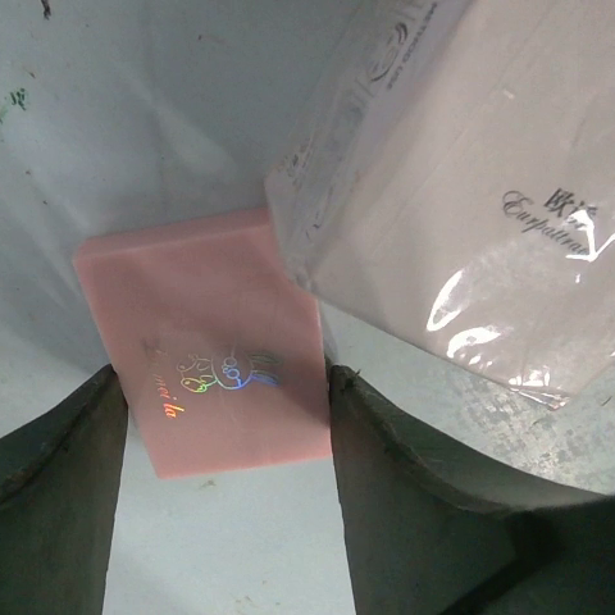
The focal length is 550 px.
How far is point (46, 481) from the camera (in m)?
0.081
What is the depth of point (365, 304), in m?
0.083
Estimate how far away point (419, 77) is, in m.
0.066
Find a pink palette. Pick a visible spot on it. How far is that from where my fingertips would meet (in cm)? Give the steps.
Where the fingertips would meet: at (228, 375), depth: about 14.9 cm
Pink palette: at (206, 320), depth: about 12.8 cm
Forward = object depth - fingertip depth = 12.8 - 14.9 = -2.1 cm
Right of the fingertips: about -0.5 cm
Down from the fingertips: about -1.5 cm
Straight-line distance = sqrt(forward^2 + right^2 + down^2) = sqrt((-2.1)^2 + (-0.5)^2 + (-1.5)^2) = 2.6 cm
